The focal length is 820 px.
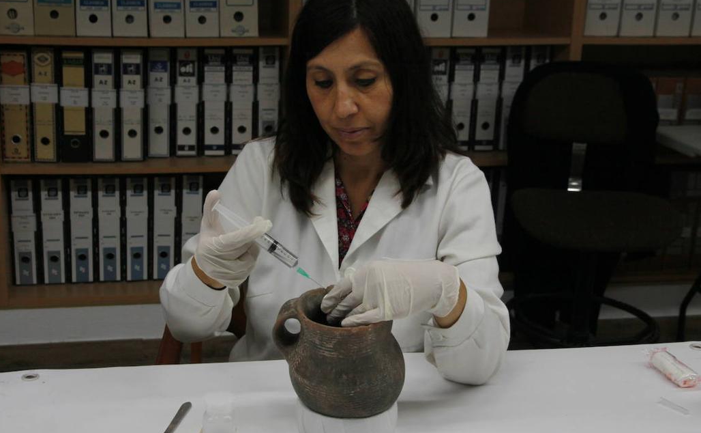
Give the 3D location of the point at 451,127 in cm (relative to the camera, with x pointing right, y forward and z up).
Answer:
(20, 161, 18)

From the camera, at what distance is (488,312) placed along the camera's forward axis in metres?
1.21

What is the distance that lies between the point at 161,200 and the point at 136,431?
5.71ft

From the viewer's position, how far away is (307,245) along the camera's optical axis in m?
1.52

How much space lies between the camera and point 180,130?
264cm

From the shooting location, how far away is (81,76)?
2.50 meters

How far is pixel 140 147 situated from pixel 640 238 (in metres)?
1.53

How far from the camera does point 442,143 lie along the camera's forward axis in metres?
1.54

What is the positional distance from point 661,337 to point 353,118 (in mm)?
1999

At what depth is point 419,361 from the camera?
1.25m

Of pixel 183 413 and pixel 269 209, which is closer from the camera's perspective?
pixel 183 413

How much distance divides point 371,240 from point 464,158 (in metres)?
0.24

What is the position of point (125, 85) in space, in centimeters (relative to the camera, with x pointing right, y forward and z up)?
(-71, 254, 41)

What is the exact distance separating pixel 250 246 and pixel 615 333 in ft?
6.77

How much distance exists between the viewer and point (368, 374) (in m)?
0.97

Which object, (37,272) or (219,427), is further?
(37,272)

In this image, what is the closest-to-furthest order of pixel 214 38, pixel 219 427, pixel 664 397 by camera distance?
pixel 219 427, pixel 664 397, pixel 214 38

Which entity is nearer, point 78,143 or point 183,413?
point 183,413

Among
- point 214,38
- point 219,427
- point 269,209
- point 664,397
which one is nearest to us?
point 219,427

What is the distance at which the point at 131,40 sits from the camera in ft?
8.05

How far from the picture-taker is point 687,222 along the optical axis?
9.99ft

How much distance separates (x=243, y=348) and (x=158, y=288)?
1268 mm

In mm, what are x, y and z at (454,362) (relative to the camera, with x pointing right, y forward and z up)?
(144, 1145, -203)
